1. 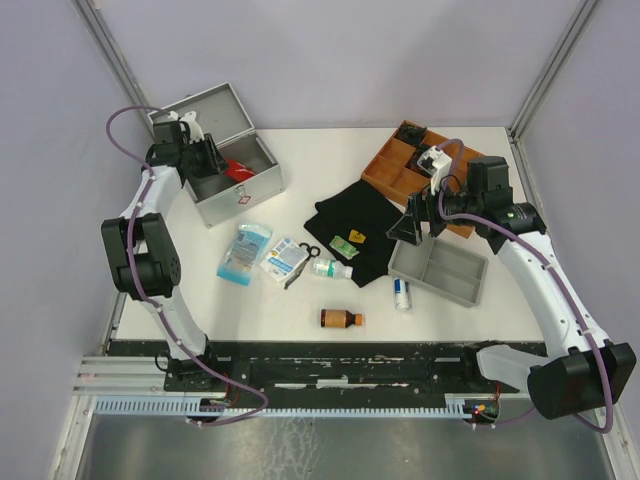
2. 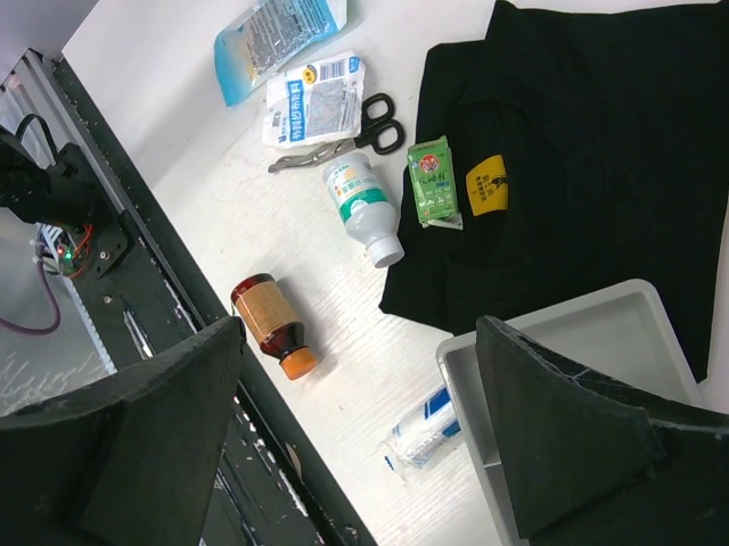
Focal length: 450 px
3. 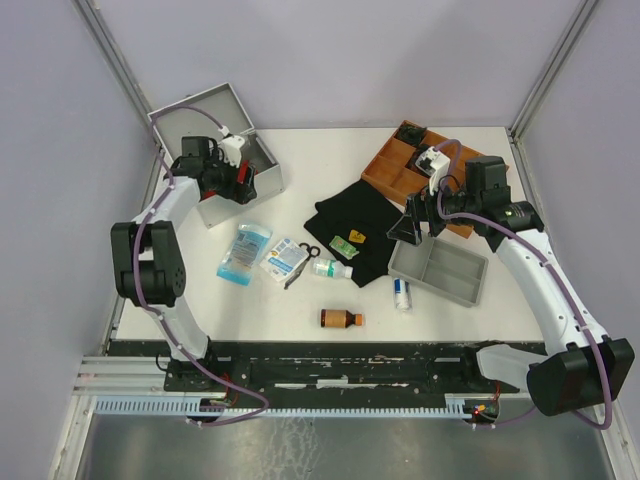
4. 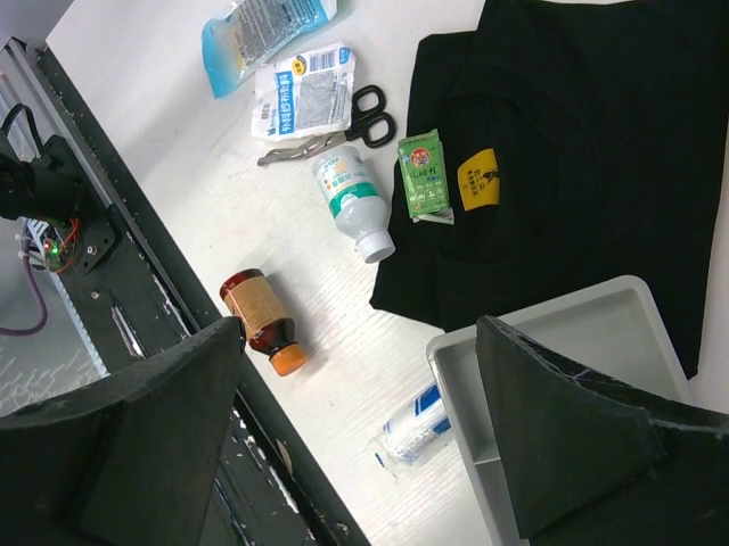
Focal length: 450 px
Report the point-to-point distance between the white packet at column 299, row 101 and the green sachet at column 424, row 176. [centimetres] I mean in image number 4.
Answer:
Measured point to point, the white packet at column 299, row 101 and the green sachet at column 424, row 176 are 16.2 cm apart.
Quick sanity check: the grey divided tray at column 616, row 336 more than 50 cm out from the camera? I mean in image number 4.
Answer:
no
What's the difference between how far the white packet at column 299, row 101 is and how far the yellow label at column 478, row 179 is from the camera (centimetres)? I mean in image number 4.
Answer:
The white packet at column 299, row 101 is farther from the camera than the yellow label at column 478, row 179 by 9.5 cm.
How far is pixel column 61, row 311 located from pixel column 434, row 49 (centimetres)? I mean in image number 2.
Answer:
The Euclidean distance from pixel column 61, row 311 to pixel column 434, row 49 measures 53.4 cm.
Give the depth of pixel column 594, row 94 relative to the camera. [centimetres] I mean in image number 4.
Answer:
Relative to the camera, pixel column 594, row 94 sits at a depth of 32.1 cm.
